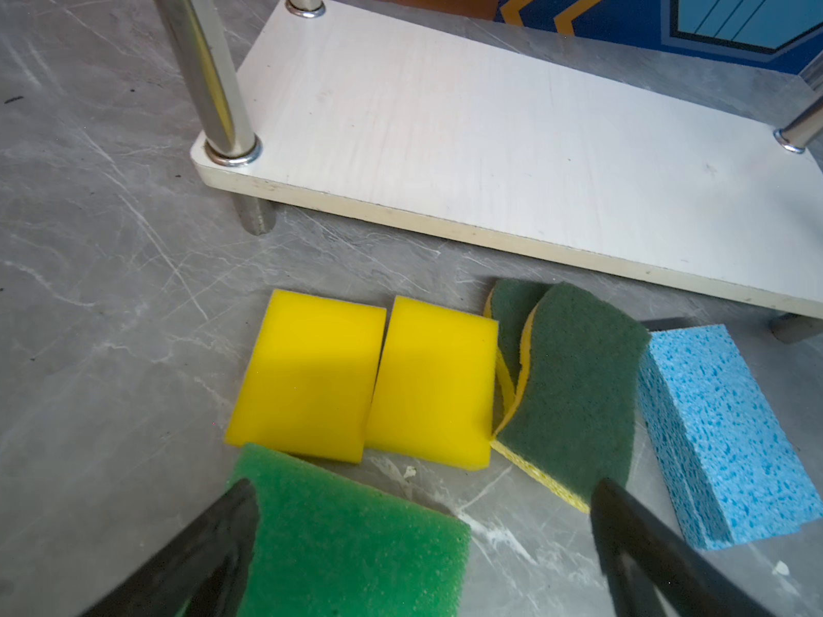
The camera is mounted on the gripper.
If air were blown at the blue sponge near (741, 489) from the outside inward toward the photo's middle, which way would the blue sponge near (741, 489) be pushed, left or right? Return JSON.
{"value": "left"}
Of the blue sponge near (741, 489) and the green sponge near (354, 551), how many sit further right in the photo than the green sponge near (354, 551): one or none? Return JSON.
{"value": "one"}
